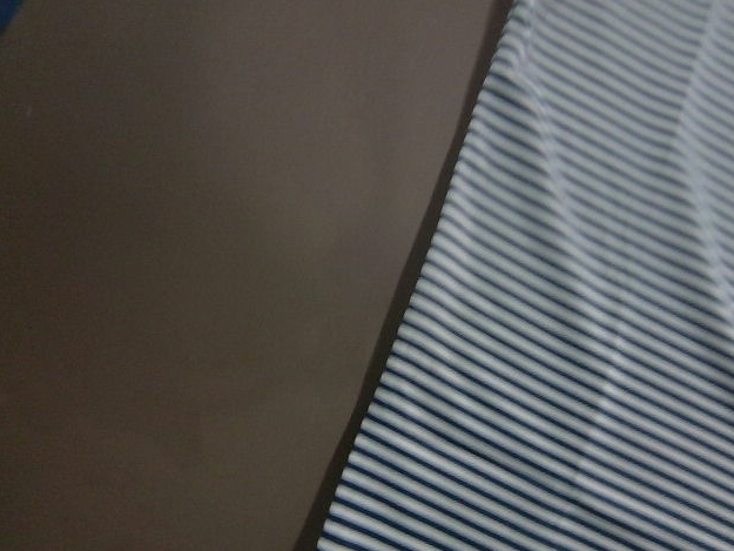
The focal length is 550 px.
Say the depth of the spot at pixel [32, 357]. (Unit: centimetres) 17.8 centimetres.
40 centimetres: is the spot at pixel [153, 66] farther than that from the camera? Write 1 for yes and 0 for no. 0
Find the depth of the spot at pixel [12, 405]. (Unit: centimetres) 17.7 centimetres.
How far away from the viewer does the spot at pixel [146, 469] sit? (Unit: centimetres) 18.0 centimetres.
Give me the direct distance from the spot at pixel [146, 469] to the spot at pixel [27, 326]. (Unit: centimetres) 6.1 centimetres.
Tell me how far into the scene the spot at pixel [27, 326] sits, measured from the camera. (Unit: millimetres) 178 millimetres.
